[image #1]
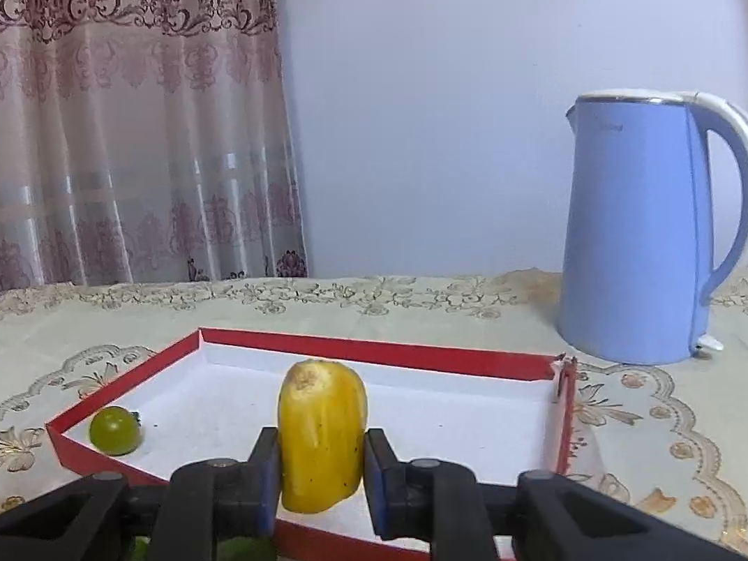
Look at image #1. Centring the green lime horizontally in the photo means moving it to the right.
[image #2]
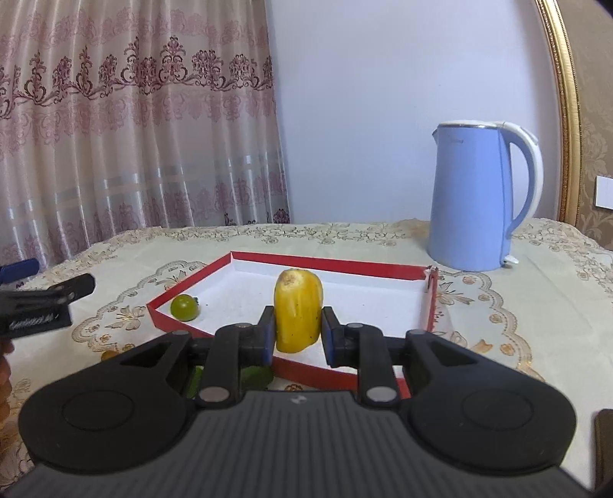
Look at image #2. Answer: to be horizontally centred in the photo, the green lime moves right.
